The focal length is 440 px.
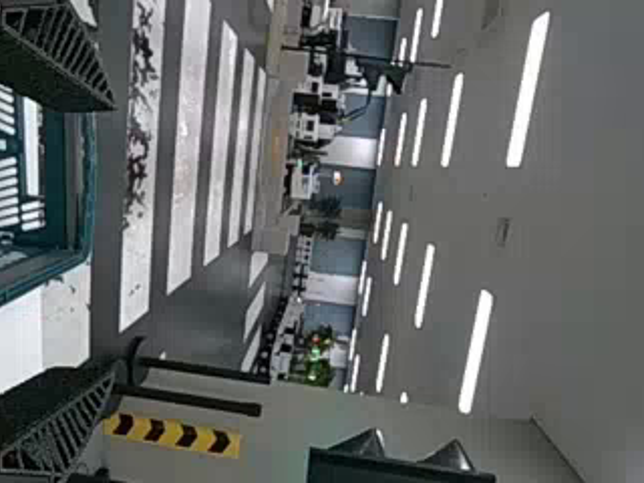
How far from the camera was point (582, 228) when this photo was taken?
287.1cm

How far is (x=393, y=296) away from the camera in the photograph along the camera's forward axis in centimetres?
889.4

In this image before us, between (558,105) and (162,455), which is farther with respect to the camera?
(558,105)

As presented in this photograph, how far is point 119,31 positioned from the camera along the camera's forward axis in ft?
6.649

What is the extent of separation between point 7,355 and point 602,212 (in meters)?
3.000

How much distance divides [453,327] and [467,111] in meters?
2.664

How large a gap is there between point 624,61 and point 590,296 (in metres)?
1.390

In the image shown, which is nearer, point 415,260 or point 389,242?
point 415,260

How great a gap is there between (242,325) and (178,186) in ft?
13.159

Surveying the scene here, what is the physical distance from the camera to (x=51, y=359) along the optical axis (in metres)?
1.809

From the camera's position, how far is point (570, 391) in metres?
2.762

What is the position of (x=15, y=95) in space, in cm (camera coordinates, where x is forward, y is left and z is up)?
(35.8, 27.1, 13.0)

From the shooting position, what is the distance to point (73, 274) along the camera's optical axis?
6.248 ft

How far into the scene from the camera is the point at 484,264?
4.438 meters

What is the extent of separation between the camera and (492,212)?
442.6cm

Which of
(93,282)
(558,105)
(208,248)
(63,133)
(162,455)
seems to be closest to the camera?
(63,133)

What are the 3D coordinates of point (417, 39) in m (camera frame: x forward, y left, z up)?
(9.622, -2.045, 4.388)

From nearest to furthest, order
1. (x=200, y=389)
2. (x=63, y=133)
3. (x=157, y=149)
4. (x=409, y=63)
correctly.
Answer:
(x=63, y=133) < (x=157, y=149) < (x=200, y=389) < (x=409, y=63)

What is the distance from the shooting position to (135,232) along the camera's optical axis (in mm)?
2506

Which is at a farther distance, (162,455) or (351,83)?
(351,83)

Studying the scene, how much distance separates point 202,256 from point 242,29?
2386 mm

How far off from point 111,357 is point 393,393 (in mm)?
6005

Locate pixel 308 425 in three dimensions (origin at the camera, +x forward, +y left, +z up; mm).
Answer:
(2664, 84, -1124)
